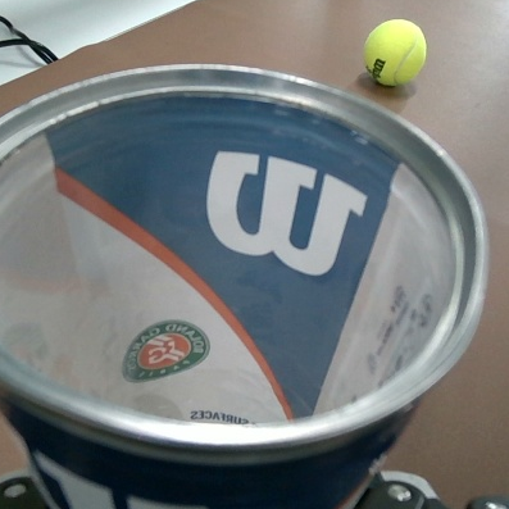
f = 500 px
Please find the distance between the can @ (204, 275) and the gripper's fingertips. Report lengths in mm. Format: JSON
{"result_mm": 65}
